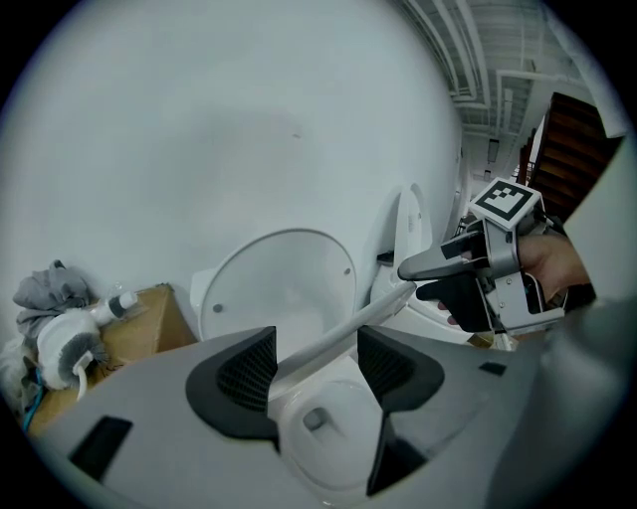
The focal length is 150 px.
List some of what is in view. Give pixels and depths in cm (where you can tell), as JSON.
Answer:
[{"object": "seat", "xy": [342, 338], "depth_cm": 8.1}, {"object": "bowl", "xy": [319, 426]}]

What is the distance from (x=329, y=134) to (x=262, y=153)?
0.810ft

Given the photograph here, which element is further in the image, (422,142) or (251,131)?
(422,142)

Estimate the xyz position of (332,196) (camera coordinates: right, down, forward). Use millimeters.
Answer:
(58, -212, 530)

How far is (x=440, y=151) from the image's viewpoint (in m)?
1.048

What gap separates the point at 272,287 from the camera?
24.4 cm

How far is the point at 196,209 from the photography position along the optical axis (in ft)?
0.990

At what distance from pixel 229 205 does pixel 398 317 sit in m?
0.912

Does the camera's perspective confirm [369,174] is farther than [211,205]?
Yes

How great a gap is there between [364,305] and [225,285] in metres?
1.019

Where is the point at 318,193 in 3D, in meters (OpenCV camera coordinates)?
(0.006, -0.207, 0.491)

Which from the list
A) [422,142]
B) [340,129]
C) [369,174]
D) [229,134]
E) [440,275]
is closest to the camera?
[440,275]

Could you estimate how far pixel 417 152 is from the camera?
2.589ft

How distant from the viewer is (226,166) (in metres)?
0.308

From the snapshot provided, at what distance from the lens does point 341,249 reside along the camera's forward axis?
32.0 cm

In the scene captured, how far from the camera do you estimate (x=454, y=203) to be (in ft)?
6.824

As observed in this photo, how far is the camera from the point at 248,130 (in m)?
0.299

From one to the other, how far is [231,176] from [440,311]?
96.9 cm
